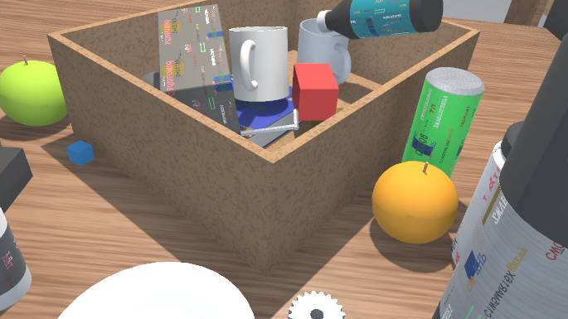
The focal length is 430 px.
Q: Looking at this photo, is the block at x=314, y=91 farther from the camera than the can at x=444, y=118?
A: yes
Q: Can you tell how far the box at x=196, y=63 is from the camera in centimetres? A rough figure will do.
A: 40 centimetres
Q: What's the range from the camera to the point at x=315, y=241 in centimetres? A rough figure will do.
A: 40 centimetres
Q: Can you tell how far the point at x=402, y=196 is from the camera in centimetres? A rough figure will do.
A: 37 centimetres
Q: Need to know the nearer one: the point at x=160, y=291 or the point at x=5, y=74.
A: the point at x=160, y=291
